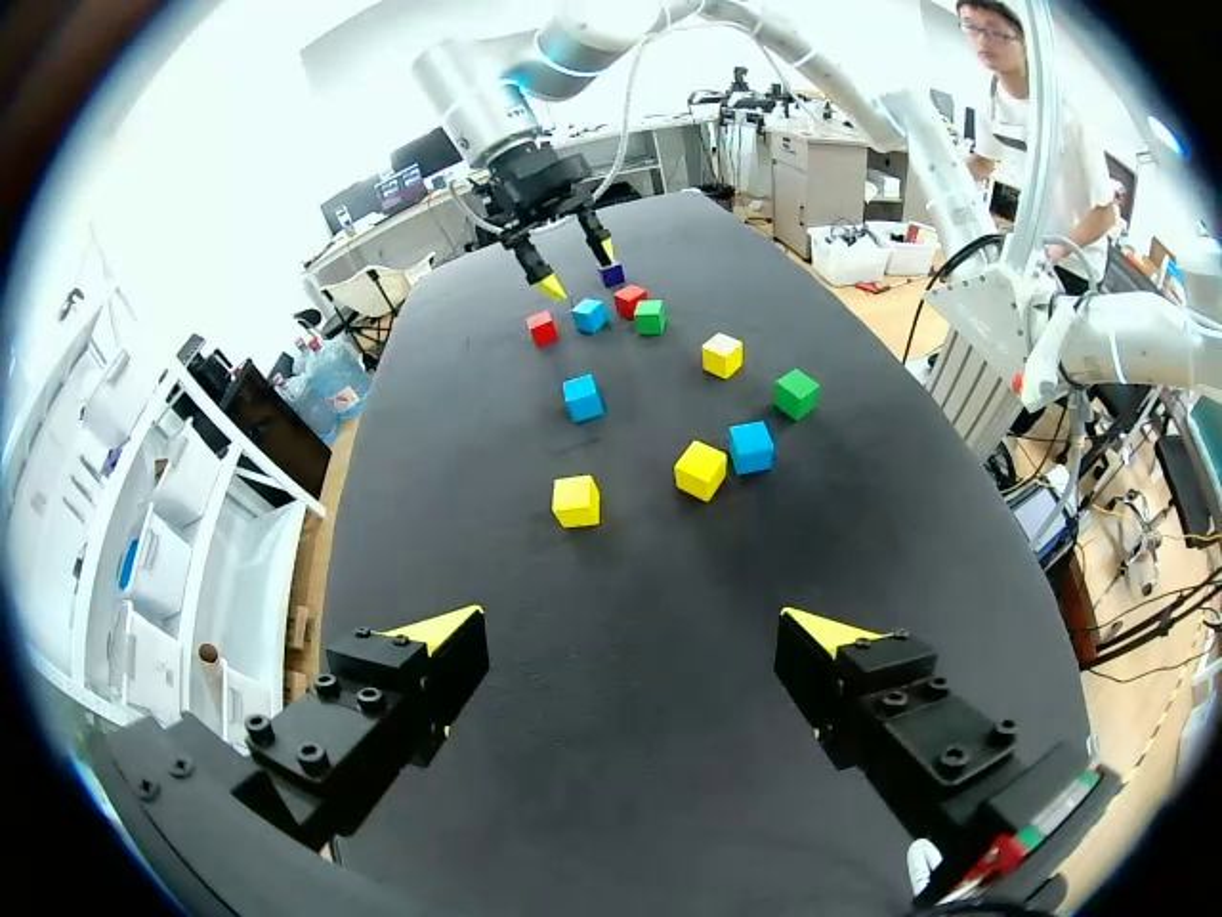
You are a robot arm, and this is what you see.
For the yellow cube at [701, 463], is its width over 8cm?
No.
